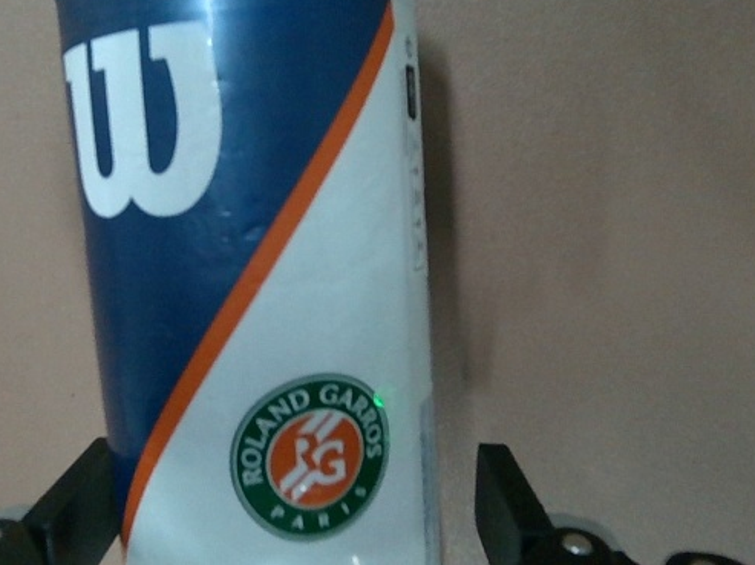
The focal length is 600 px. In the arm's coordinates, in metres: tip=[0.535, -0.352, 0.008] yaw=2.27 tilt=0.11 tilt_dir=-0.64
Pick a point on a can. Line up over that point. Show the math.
Can: at (258, 293)
Where the gripper would land: (312, 449)
Gap right in the image ≈ 0.004 m
Gap up in the image ≈ 0.062 m
Image right, in the arm's axes = (cos(yaw), sin(yaw)) = (cos(2.27), sin(2.27)) = (-0.644, 0.765)
Image up, in the arm's axes = (-sin(yaw), cos(yaw)) = (-0.765, -0.644)
Move = gap right × image right + gap up × image up = 0.004 × (-0.644, 0.765) + 0.062 × (-0.765, -0.644) = (-0.050, -0.037) m
Target = tip + move = (0.535, -0.352) + (-0.050, -0.037) = (0.485, -0.389) m
Distance to move = √((-0.050)² + (-0.037)²) = 0.062 m
Already lined up (within 0.02 m)? 0.062 ≥ 0.02, so no
